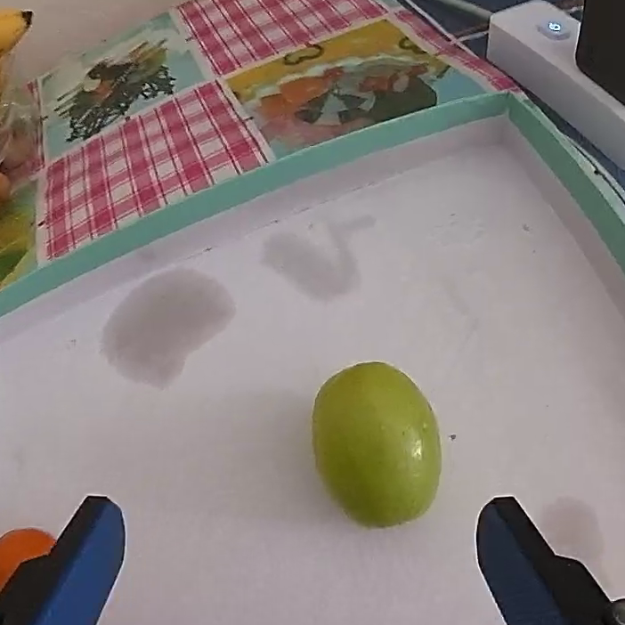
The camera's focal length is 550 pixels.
The real-world width of the green fruit at (x=376, y=445) is close to 38 mm.
A string stretched from the charger at (x=612, y=78) to the green fruit at (x=376, y=445) would measure 202 mm.
In camera coordinates, the charger at (x=612, y=78) has a depth of 197 mm.
In camera coordinates, the green fruit at (x=376, y=445) has a depth of 151 mm.
